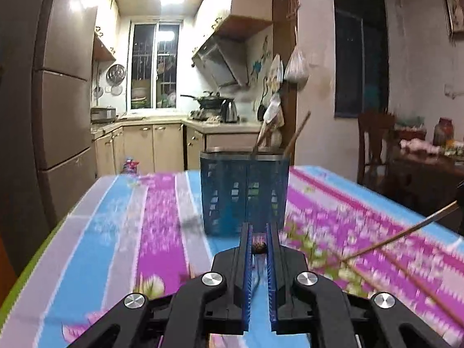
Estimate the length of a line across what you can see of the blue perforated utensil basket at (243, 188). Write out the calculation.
True size ≈ 14.4 cm
Opposite edges: (201, 191), (286, 194)
Size in pixels = √((286 - 201)² + (194 - 191)²) = 85 px
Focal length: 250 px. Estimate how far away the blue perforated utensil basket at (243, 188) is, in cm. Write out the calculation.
Depth = focal length · true size / size in pixels = 250 · 14.4 / 85 = 42.4 cm
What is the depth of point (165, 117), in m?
3.19
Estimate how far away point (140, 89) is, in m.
3.29
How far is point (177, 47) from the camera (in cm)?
337.2
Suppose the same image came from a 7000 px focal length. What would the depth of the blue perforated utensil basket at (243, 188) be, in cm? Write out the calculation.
Depth = focal length · true size / size in pixels = 7000 · 14.4 / 85 = 1185.9 cm
